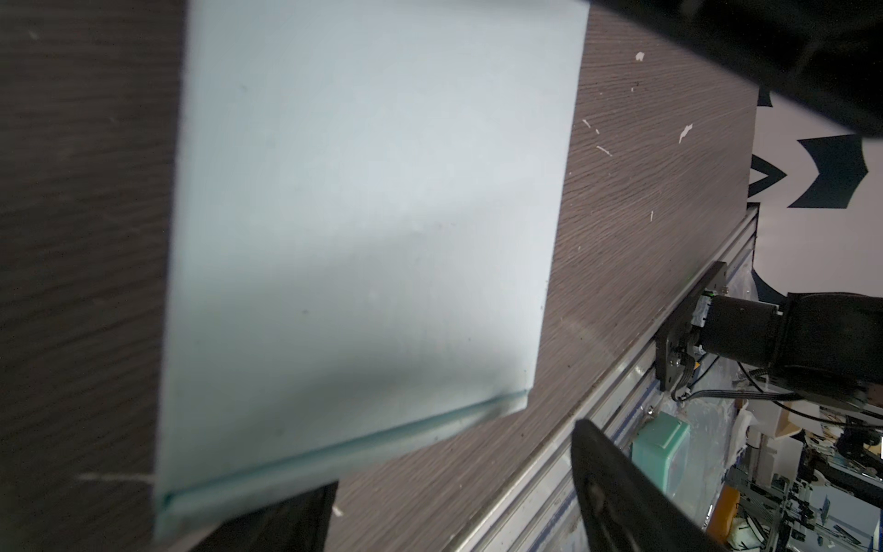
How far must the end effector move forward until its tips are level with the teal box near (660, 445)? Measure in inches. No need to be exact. 4 inches
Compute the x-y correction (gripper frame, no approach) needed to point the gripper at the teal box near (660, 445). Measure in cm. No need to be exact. Right 19 centimeters, then down 17 centimeters
